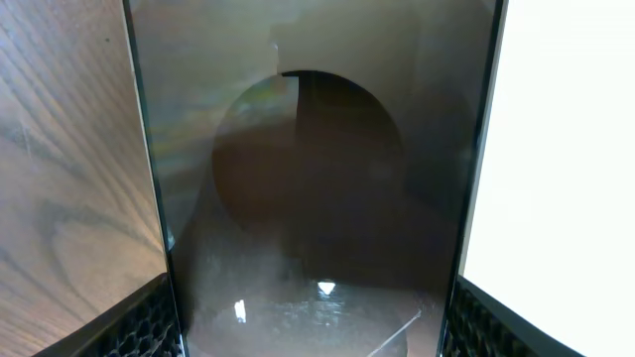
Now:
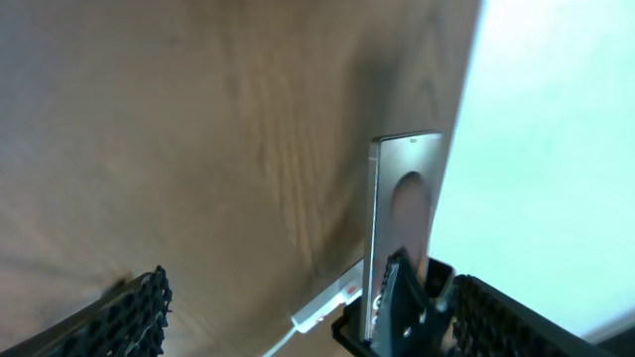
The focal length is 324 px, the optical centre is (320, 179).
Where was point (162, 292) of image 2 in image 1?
on the gripper
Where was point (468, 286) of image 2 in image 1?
on the gripper
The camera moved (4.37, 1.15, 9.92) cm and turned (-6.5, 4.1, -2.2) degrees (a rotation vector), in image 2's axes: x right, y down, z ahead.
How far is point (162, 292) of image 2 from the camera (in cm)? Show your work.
In image 1: it moves with the camera, so can't triangulate
Estimated depth ≈ 8.8 cm
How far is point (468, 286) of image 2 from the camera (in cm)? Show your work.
In image 1: it moves with the camera, so can't triangulate
Estimated depth ≈ 8.9 cm
